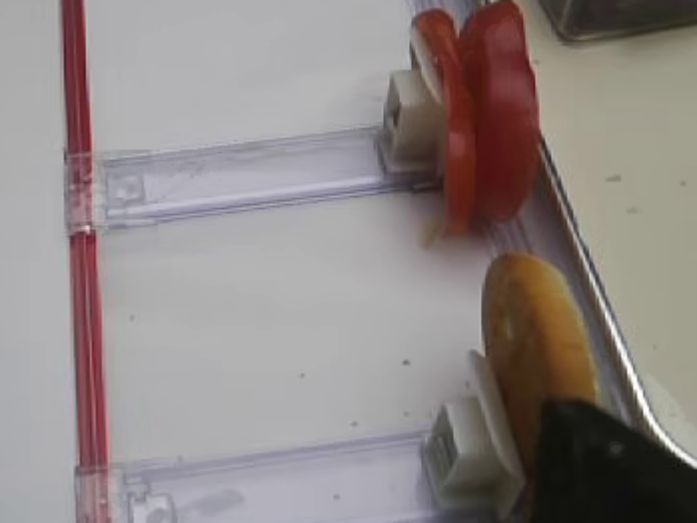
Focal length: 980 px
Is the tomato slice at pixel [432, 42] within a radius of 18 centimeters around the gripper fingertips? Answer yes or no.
no
